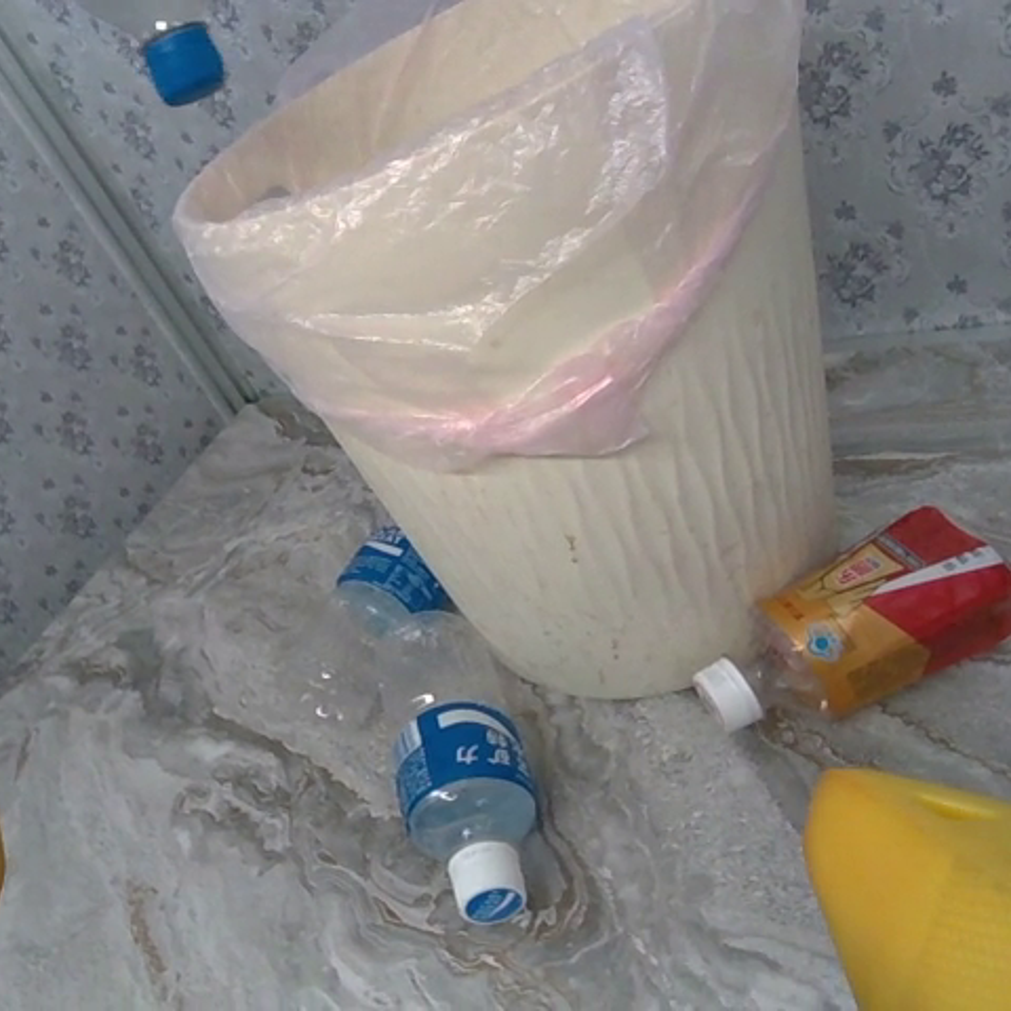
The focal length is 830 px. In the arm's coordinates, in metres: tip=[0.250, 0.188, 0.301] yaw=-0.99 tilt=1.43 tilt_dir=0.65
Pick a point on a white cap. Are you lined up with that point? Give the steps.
White cap: pixel (483, 868)
Going straight down, the gripper lands: below the picture
Error right in the picture ≈ -0.072 m
Error up in the picture ≈ 0.143 m
Picture right, in the arm's axes = (cos(yaw), sin(yaw)) = (cos(-0.99), sin(-0.99)) = (0.549, -0.836)
Picture up, in the arm's axes = (-sin(yaw), cos(yaw)) = (0.836, 0.549)
Move = error right × picture right + error up × picture up = -0.072 × (0.549, -0.836) + 0.143 × (0.836, 0.549) = (0.080, 0.139) m
Target = tip + move = (0.250, 0.188) + (0.080, 0.139) = (0.330, 0.327) m
Length of the move = √(0.080² + 0.139²) = 0.160 m
Lined up (within 0.02 m)? 0.160 ≥ 0.02, so no
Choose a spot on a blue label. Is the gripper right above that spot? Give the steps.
Blue label: pixel (456, 742)
Going straight down, the gripper lands: below the picture
Error right in the picture ≈ -0.073 m
Error up in the picture ≈ 0.195 m
Picture right, in the arm's axes = (cos(yaw), sin(yaw)) = (cos(-0.99), sin(-0.99)) = (0.549, -0.836)
Picture up, in the arm's axes = (-sin(yaw), cos(yaw)) = (0.836, 0.549)
Move = error right × picture right + error up × picture up = -0.073 × (0.549, -0.836) + 0.195 × (0.836, 0.549) = (0.123, 0.168) m
Target = tip + move = (0.250, 0.188) + (0.123, 0.168) = (0.373, 0.356) m
Length of the move = √(0.123² + 0.168²) = 0.208 m
Lined up (within 0.02 m)? 0.208 ≥ 0.02, so no
